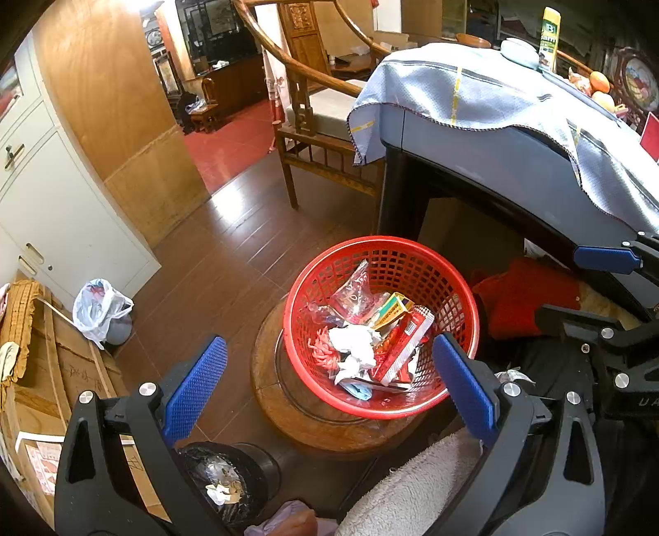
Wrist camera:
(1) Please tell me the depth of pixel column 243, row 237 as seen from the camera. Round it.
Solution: 113 centimeters
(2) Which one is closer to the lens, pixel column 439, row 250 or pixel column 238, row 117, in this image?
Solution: Pixel column 439, row 250
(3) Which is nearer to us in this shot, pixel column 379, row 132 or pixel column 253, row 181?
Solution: Pixel column 379, row 132
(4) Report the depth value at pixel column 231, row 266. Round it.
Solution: 104 centimeters
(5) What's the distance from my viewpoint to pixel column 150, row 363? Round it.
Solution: 77 centimeters
